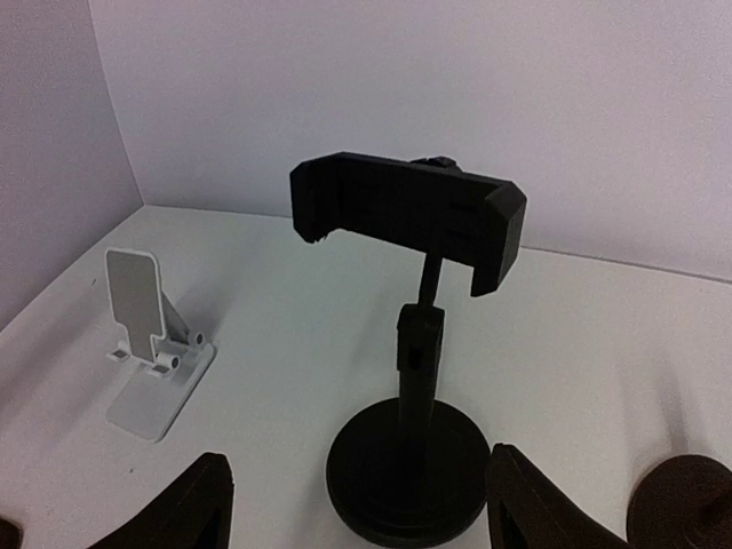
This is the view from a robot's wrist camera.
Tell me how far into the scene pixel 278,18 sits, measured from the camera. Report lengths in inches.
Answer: 15.1
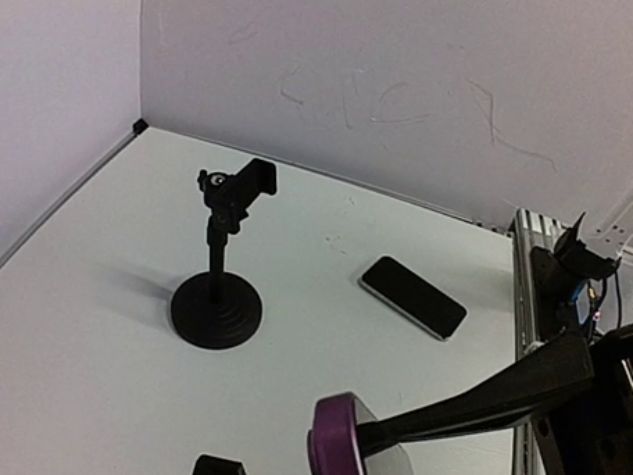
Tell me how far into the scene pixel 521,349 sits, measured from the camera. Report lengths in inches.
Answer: 23.4
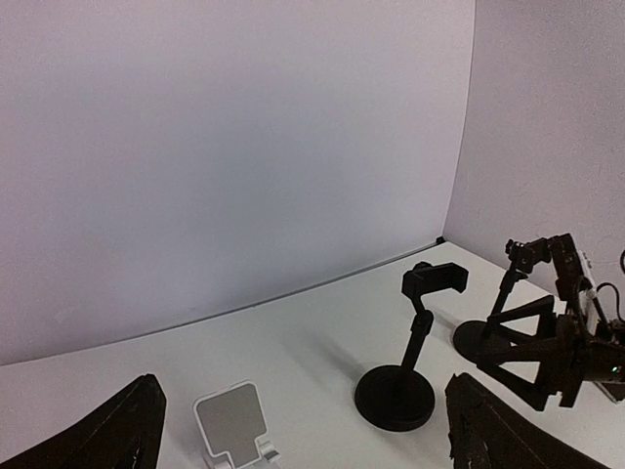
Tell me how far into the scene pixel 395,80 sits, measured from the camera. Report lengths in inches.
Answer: 25.1
